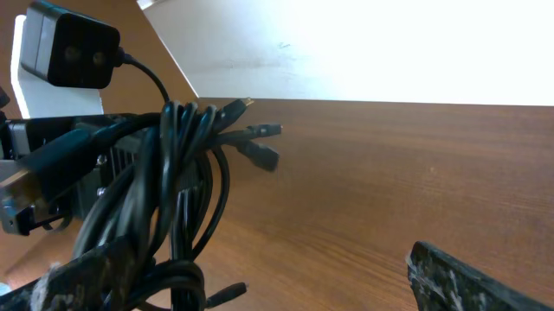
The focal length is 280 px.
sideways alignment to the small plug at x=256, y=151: 1.1 centimetres left.
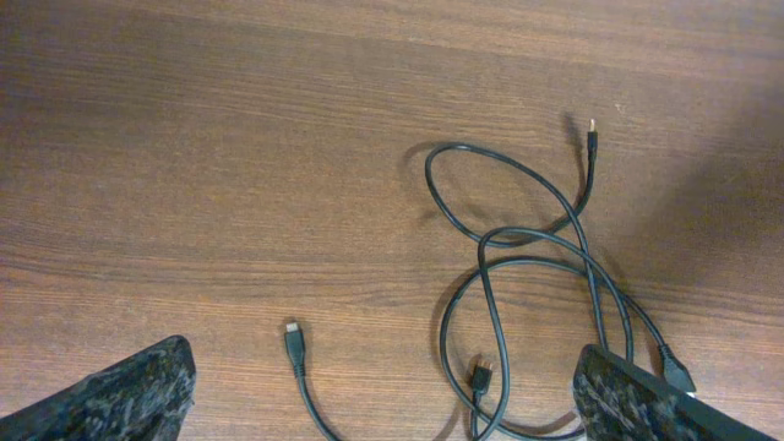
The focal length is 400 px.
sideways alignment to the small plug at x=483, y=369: 8.0 centimetres right.
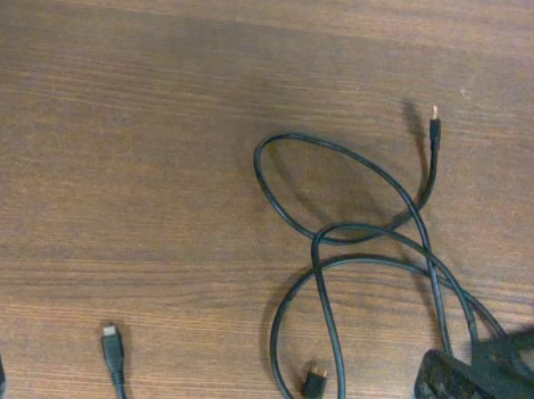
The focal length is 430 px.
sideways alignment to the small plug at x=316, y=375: 8.0 centimetres right.
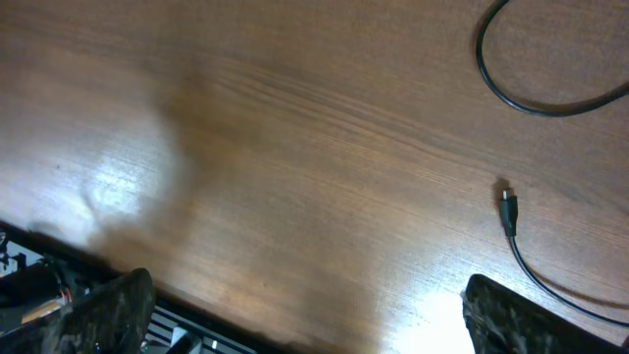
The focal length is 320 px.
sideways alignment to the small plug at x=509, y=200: 20.9 centimetres right.
